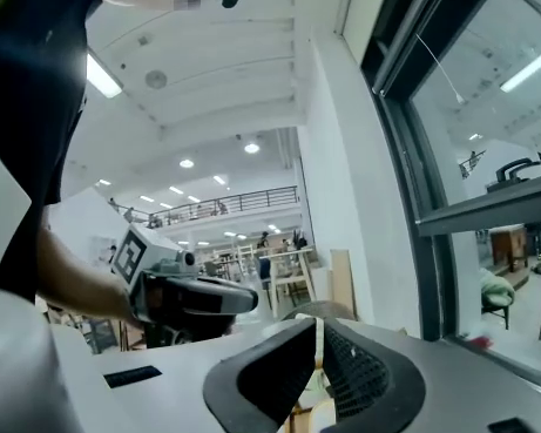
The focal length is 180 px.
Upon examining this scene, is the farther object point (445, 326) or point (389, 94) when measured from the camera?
point (389, 94)

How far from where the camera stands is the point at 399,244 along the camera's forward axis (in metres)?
0.662

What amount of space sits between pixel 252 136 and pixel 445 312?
5.748 meters

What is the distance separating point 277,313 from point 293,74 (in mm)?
2758

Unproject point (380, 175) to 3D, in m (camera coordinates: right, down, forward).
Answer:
(0.518, -0.211, 0.738)

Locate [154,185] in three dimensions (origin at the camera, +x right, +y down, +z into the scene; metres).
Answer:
(-3.490, -0.928, 5.150)

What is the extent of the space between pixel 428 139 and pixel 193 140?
256.7cm

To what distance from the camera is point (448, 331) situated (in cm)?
50.5

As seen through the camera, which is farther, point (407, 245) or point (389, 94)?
point (389, 94)

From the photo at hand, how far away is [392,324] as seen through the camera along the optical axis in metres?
0.601

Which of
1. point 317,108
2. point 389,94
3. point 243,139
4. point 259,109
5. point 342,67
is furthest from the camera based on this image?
point 243,139

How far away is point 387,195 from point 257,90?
6.734ft

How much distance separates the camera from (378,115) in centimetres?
79.7

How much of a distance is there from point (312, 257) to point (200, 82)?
285.4cm

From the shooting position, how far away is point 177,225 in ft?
19.073

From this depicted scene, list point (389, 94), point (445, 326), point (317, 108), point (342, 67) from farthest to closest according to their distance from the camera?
point (317, 108)
point (342, 67)
point (389, 94)
point (445, 326)

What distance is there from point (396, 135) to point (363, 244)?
0.592 meters

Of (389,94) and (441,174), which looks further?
(389,94)

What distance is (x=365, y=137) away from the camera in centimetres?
78.8

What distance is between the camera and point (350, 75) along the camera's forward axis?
2.900 ft

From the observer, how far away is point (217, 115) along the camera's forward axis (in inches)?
90.59

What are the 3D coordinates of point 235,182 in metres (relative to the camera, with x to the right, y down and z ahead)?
(-1.098, -1.047, 5.615)

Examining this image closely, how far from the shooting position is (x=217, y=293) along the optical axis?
17.7 centimetres
